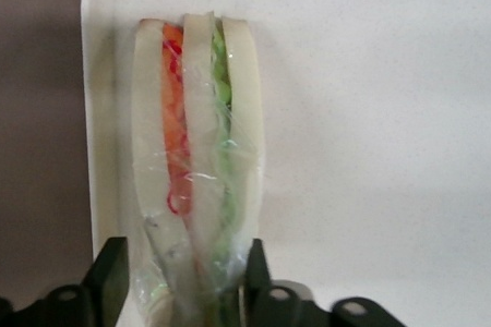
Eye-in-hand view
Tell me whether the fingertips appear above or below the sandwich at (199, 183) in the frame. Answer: Below.
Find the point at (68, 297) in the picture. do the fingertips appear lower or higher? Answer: Higher.
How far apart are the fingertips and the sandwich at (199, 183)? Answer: ~4.2 centimetres.
